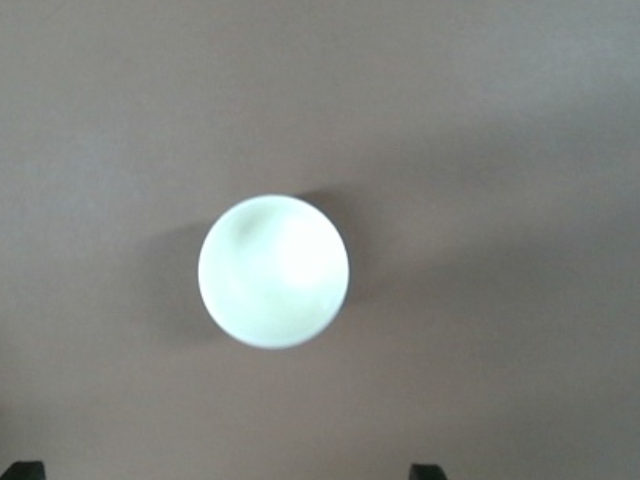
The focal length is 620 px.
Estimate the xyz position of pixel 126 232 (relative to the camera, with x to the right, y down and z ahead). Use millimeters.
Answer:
(-123, -5, 381)

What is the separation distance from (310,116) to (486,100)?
0.109 m

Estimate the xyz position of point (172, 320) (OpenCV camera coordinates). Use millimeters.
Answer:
(-96, 52, 389)

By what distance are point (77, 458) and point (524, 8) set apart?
405mm

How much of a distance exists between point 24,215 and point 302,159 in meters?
0.179

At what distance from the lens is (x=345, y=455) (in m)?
0.407

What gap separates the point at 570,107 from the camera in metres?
0.399

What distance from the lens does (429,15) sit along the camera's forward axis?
385 mm

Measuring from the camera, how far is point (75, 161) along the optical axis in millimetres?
375

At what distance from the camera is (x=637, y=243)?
1.348ft

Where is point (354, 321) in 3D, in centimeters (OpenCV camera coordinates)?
(2.2, 5.3, 40.0)

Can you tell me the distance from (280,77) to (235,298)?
0.467ft

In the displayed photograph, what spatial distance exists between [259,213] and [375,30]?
142mm

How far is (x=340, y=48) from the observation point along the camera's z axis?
382 mm

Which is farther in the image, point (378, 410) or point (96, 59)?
point (378, 410)

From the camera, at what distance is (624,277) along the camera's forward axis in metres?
0.412

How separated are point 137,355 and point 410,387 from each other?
0.590ft

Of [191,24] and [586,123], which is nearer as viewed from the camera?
[191,24]

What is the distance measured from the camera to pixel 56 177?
37.4cm

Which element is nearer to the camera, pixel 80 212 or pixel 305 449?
pixel 80 212

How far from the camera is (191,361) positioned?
0.393 meters
